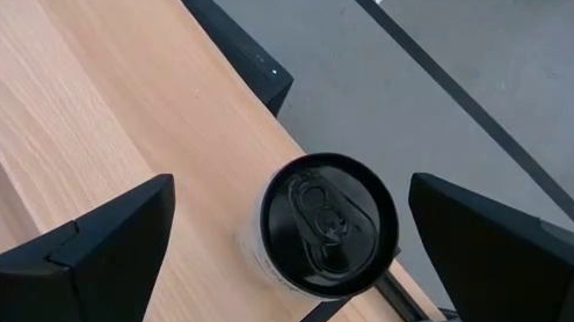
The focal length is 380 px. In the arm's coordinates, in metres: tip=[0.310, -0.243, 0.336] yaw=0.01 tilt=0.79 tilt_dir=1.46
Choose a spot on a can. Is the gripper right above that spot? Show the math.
Can: pixel (331, 224)
Where the gripper would land: (275, 213)
Gap right in the picture ≈ 0.021 m
Gap up in the picture ≈ -0.003 m
Picture right, in the arm's axes = (cos(yaw), sin(yaw)) = (cos(0.01), sin(0.01)) = (1.000, 0.010)
Picture up, in the arm's axes = (-sin(yaw), cos(yaw)) = (-0.010, 1.000)
Move = gap right × picture right + gap up × picture up = 0.021 × (1.000, 0.010) + (-0.003) × (-0.010, 1.000) = (0.021, -0.003) m
Goal = tip + move = (0.310, -0.243) + (0.021, -0.003) = (0.331, -0.246) m
Length of the move = √(0.021² + (-0.003)²) = 0.021 m
Lined up (within 0.02 m)? 0.021 ≥ 0.02, so no
